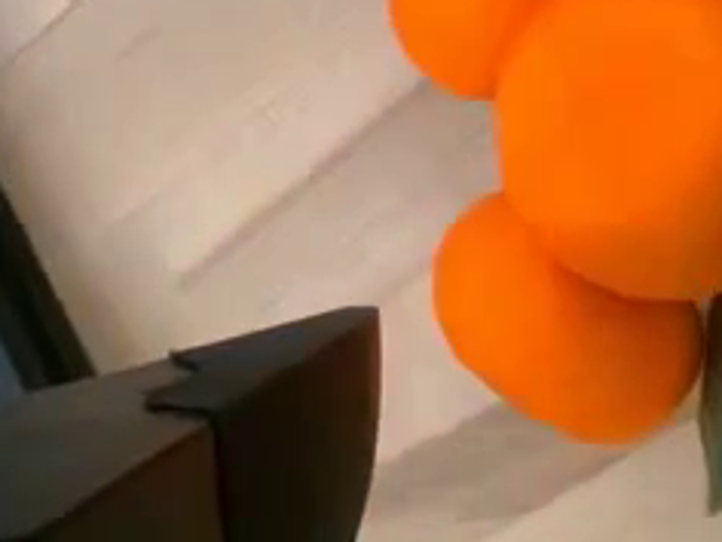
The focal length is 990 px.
depth of the spot at (22, 267)
Use a full sentence.
The spot at (22, 267) sits 8.4 inches from the camera.
The spot at (7, 225) is how far from the camera? Use a full sentence.
From the lens, the spot at (7, 225) is about 8.5 inches away.
Distance of the spot at (35, 356) from the lens? Use a full sentence.
The distance from the camera to the spot at (35, 356) is 8.1 inches.
Range to the spot at (328, 53)? Use a full sentence.
In this image, the depth of the spot at (328, 53) is roughly 7.4 inches.
From this vantage point, how far off is the spot at (637, 448)? Use a full sentence.
The spot at (637, 448) is at a depth of 6.5 inches.
Distance, the spot at (637, 448) to the spot at (328, 53)? Use a full sentence.
The direct distance between the spot at (637, 448) and the spot at (328, 53) works out to 3.6 inches.
What's the as-the-crow-flies distance from the spot at (87, 197) to the spot at (35, 356)? Use a full sentence.
The Euclidean distance from the spot at (87, 197) to the spot at (35, 356) measures 1.3 inches.
Please tell me the depth of the spot at (310, 105) as seen from the camera. Use a full sentence.
Along the camera's viewing axis, the spot at (310, 105) is 7.4 inches out.
